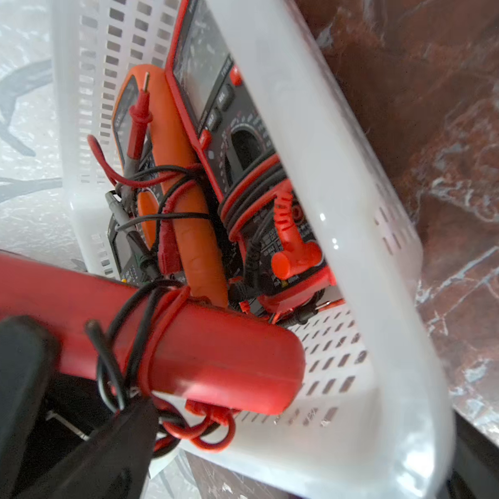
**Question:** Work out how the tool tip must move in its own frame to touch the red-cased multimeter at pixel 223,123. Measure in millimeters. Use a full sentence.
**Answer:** The end effector reaches the red-cased multimeter at pixel 223,123 with its fingertips after moving 35 millimetres to the left, 78 millimetres up and 100 millimetres forward.

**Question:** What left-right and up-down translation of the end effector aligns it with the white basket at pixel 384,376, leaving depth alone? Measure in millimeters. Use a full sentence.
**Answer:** To center the white basket on the tool axis, the gripper moves 19 millimetres to the right and 41 millimetres up.

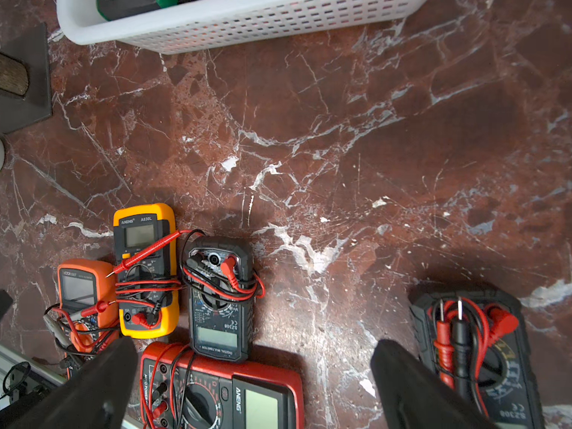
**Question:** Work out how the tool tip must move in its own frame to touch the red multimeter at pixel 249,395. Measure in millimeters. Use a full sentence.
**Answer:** The end effector reaches the red multimeter at pixel 249,395 with its fingertips after moving 4 millimetres to the left, 178 millimetres down and 81 millimetres forward.

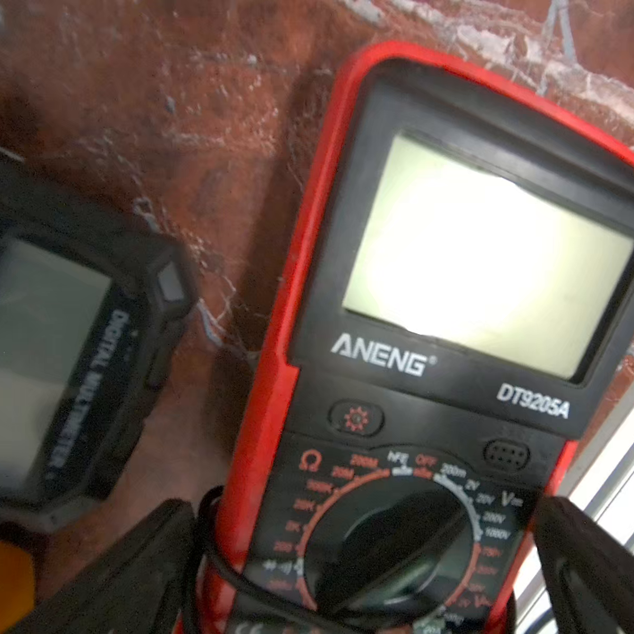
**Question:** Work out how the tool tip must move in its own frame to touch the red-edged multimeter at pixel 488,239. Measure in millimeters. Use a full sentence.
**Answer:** The end effector reaches the red-edged multimeter with its fingertips after moving 26 millimetres to the right, 68 millimetres up and 10 millimetres forward.

